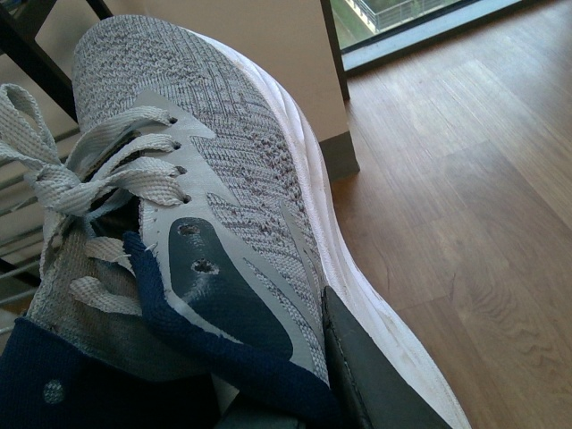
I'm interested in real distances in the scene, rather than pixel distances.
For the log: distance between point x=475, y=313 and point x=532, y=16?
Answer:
83.8 centimeters
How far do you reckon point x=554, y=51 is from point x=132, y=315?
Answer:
Best guess: 108.1 centimeters.
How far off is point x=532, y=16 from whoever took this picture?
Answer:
I'd say 92.2 centimeters.
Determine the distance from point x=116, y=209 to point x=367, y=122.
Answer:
It comes to 85.2 centimeters.
